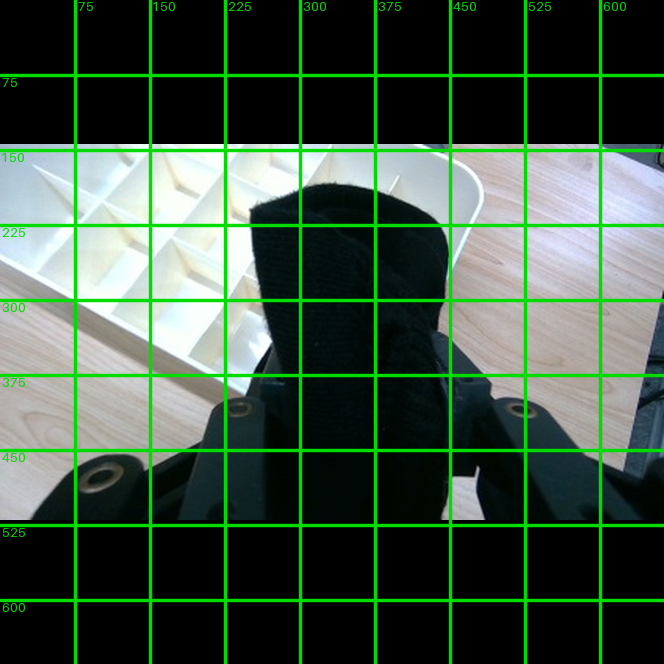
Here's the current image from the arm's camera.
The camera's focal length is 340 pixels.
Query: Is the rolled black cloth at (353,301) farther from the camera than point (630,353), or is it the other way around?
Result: Point (630,353) is more distant.
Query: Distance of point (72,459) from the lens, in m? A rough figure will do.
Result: Close to 0.23 meters.
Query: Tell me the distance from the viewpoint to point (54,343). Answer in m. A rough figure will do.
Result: About 0.25 meters.
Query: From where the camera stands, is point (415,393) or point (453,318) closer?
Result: Point (415,393), I think.
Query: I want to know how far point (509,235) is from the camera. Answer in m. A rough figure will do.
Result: Around 0.30 meters.
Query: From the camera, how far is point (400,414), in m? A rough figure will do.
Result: 0.07 meters, roughly.
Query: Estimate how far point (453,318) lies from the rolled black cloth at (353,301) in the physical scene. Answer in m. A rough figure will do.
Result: Estimated: 0.23 meters.
